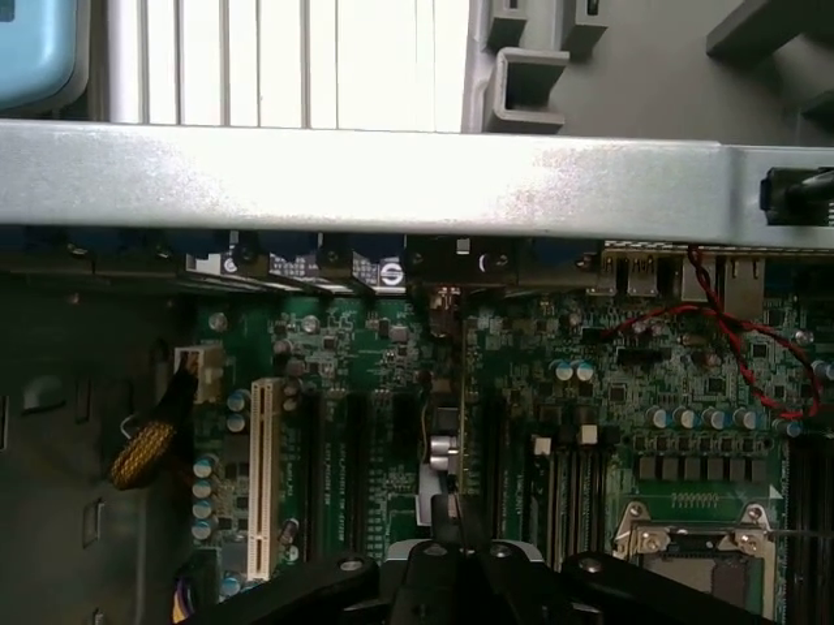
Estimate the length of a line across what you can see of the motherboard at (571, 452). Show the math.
Actual span ~ 27.3 cm
Endpoints: (195, 439), (787, 461)
Span in pixels = sqrt((787 - 195)**2 + (461 - 439)**2) = 592 px
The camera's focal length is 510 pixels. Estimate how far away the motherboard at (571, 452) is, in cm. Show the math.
Distance from the camera = focal length * actual span / span in pixels = 510 * 27.3 / 592 = 23.5 cm
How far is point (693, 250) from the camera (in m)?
0.117
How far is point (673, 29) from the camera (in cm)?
24.8
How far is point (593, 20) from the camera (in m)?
0.225
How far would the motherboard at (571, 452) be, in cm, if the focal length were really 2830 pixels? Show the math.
Distance from the camera = focal length * actual span / span in pixels = 2830 * 27.3 / 592 = 130.5 cm
